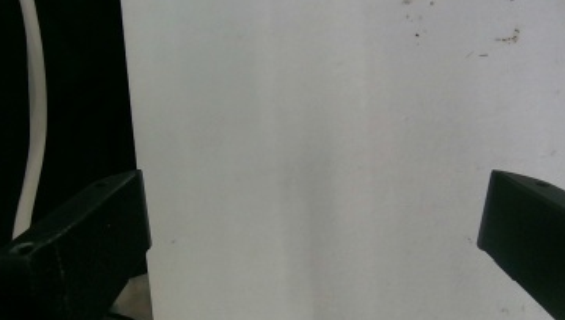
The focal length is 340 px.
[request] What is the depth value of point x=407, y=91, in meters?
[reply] 0.208 m
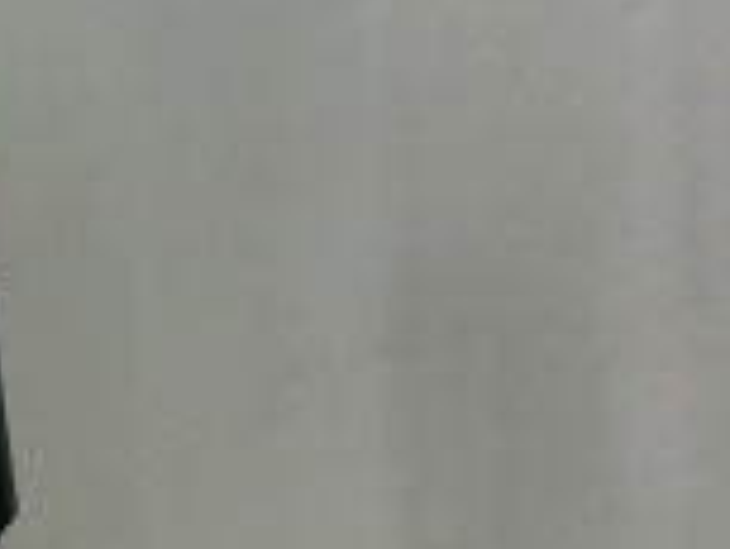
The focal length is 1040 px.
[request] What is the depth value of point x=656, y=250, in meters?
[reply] 0.194 m
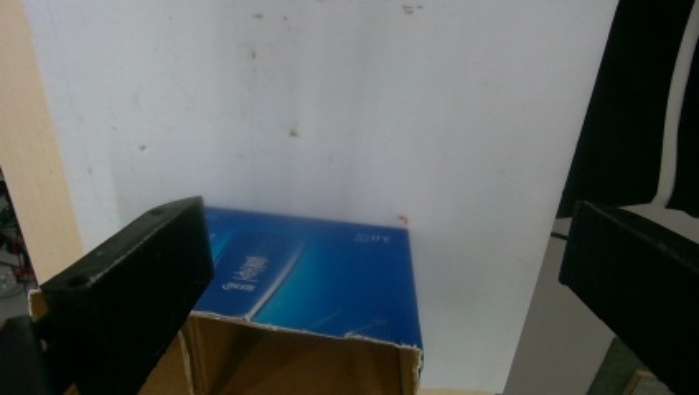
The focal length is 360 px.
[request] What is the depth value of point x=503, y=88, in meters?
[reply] 0.307 m
